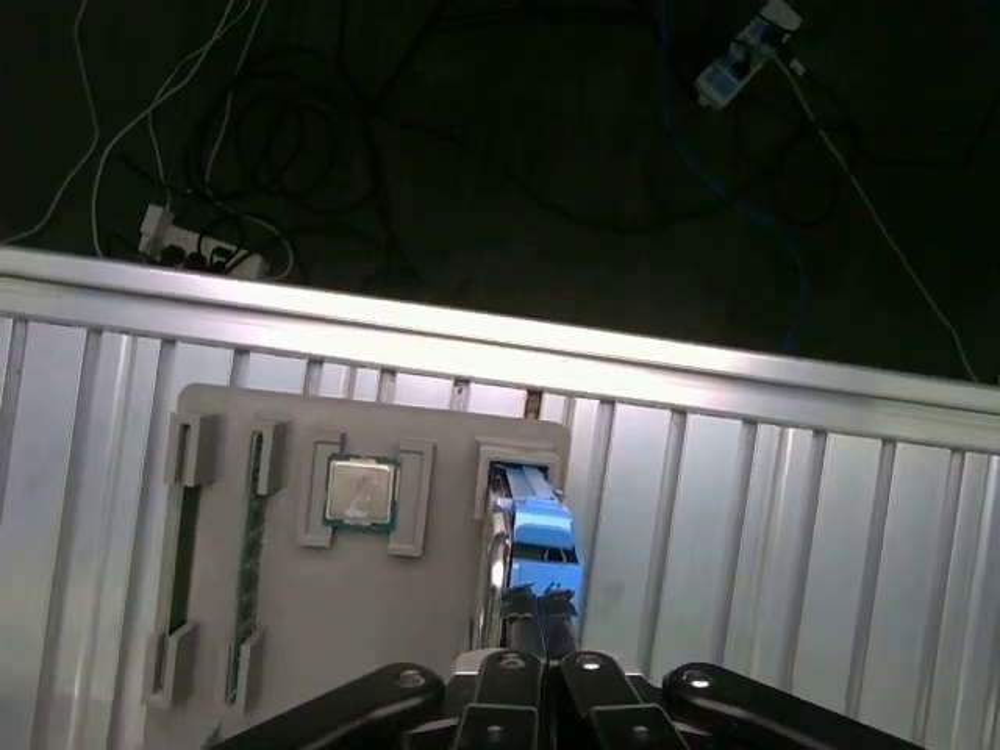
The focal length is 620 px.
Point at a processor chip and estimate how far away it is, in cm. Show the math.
Pixel: (360, 483)
Edge pixels: (358, 526), (363, 457)
Size in the image = √((363 − 358)² + (526 − 457)²) = 69 px
Actual size ≈ 3.5 cm
Depth = focal length × actual size / size in the image = 620 × 3.5 / 69 = 31.4 cm
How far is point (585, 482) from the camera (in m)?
0.336
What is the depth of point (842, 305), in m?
1.179
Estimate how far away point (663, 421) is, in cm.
33.7
